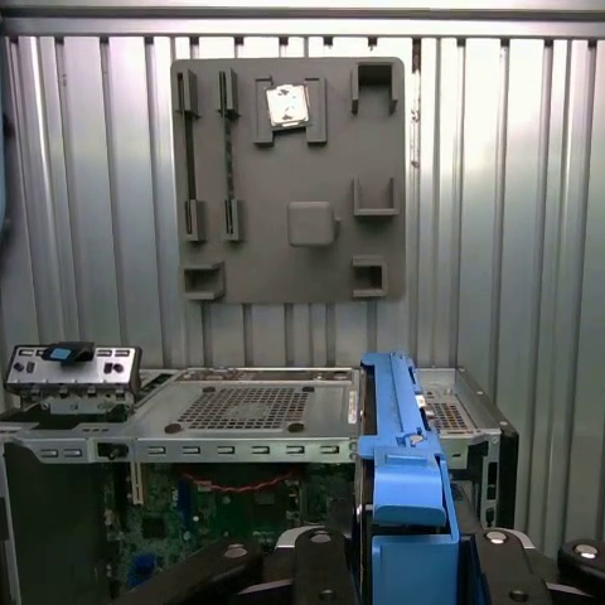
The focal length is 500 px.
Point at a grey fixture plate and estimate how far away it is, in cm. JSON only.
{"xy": [291, 213], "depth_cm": 32.2}
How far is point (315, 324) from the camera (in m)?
0.480
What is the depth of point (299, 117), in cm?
43.2
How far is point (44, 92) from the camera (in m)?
0.442
